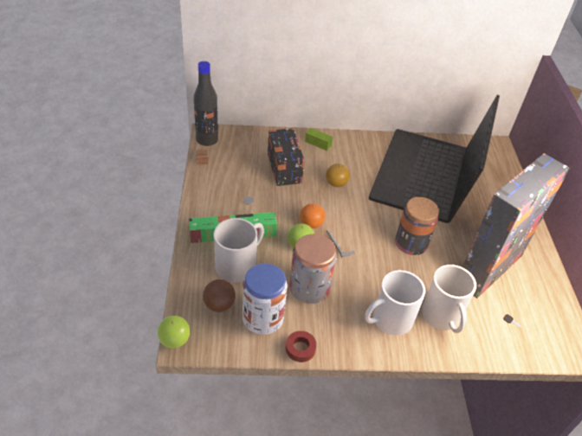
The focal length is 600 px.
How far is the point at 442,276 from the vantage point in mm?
1245

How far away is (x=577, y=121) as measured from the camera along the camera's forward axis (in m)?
1.355

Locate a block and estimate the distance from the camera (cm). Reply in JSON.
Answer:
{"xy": [319, 139], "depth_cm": 161.0}

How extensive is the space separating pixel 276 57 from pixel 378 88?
28.3 centimetres

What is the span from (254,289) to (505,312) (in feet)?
1.826

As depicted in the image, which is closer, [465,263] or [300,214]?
[465,263]

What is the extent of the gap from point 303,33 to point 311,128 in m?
0.264

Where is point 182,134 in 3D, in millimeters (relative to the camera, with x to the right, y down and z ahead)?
(-510, -392, 2829)

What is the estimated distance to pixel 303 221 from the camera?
1.396 metres

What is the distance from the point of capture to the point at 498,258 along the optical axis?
4.004 feet

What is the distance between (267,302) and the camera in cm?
113.0

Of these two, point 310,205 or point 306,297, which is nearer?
point 306,297

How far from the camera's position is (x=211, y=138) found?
1.589m

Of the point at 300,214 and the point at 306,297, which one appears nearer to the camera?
the point at 306,297

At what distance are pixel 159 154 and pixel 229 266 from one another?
5.193ft

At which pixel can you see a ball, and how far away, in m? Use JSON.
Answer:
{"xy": [219, 295], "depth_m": 1.199}

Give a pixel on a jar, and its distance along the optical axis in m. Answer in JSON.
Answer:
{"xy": [312, 268], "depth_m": 1.189}

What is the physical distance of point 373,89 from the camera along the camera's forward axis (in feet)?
5.236

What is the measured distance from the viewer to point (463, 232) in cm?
144.8

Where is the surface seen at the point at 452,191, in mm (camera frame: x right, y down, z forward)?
(407, -66, 1525)
